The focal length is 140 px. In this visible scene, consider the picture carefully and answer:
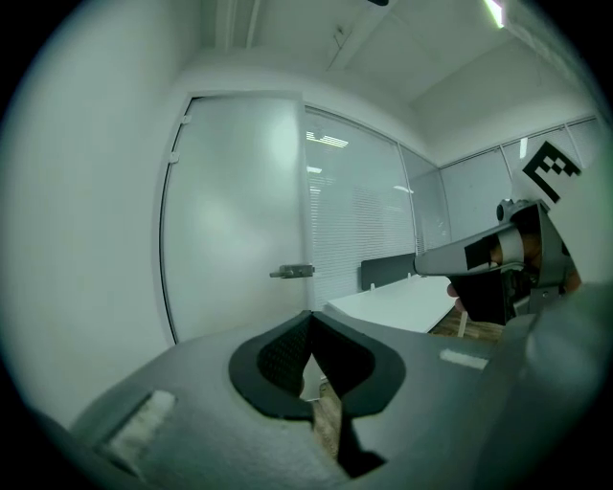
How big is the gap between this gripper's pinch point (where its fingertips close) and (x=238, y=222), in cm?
79.8

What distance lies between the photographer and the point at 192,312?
0.638 metres

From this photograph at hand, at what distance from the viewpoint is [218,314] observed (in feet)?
2.284

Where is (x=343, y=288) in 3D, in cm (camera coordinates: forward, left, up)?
(99.4, -25.4, -32.9)

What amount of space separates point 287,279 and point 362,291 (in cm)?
59.9

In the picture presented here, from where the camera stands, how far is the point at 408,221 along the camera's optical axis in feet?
4.383

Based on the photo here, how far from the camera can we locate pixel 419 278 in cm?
114.1

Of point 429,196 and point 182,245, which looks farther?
point 429,196

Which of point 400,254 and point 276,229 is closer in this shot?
point 276,229

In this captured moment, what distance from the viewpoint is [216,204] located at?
734 mm

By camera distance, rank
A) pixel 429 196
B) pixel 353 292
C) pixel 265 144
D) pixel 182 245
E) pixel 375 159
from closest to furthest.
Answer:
pixel 182 245, pixel 265 144, pixel 353 292, pixel 375 159, pixel 429 196

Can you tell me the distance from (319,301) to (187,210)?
985mm

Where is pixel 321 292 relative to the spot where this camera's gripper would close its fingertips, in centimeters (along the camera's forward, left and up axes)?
(81.9, -8.1, -27.7)

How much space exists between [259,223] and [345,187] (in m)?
0.700

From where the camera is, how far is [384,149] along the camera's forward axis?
51.16 inches

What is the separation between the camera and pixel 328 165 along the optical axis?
1016 millimetres

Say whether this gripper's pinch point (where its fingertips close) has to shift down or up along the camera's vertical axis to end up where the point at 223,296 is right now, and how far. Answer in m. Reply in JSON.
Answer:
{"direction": "down", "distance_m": 0.247}

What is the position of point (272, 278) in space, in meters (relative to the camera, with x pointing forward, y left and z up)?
(0.830, 0.210, -0.210)

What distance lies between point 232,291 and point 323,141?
49.46 inches

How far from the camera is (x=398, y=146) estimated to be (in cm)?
139.8

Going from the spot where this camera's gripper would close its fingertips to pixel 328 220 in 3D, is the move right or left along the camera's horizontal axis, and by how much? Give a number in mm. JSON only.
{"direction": "right", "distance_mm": 130}

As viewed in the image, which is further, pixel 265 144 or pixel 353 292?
pixel 353 292

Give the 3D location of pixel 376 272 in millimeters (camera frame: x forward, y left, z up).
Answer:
(1055, -539, -231)

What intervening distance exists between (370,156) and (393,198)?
0.465 m

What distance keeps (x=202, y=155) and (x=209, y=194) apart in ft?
0.924

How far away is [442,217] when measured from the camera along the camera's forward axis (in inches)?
64.25

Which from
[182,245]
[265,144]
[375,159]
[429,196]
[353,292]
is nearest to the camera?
[182,245]
